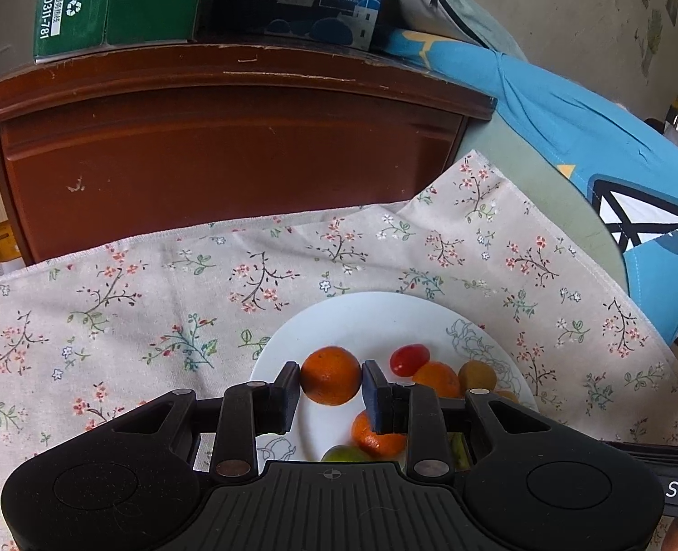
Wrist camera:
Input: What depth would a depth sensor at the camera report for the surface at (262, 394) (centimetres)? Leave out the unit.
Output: 10.8
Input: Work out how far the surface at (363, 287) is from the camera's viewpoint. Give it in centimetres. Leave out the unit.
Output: 27.4
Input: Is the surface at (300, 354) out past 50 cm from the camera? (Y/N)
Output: N
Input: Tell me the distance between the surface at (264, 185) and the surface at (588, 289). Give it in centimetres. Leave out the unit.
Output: 31.3
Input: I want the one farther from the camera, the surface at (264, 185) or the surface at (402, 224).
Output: surface at (402, 224)
